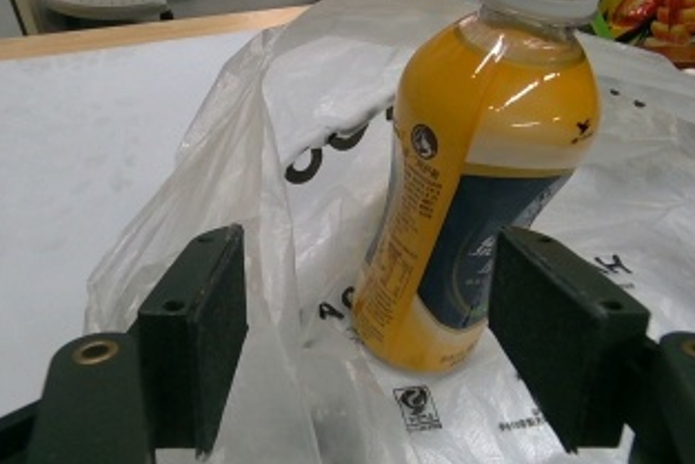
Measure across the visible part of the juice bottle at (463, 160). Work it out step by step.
Actual span ≈ 5.0 cm
Edge pixels: (399, 147), (565, 181)
Span in pixels = sqrt((565 - 399)^2 + (181 - 147)^2) = 169 px
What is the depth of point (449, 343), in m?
0.196
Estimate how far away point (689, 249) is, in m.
0.274
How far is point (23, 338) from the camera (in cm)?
21.1
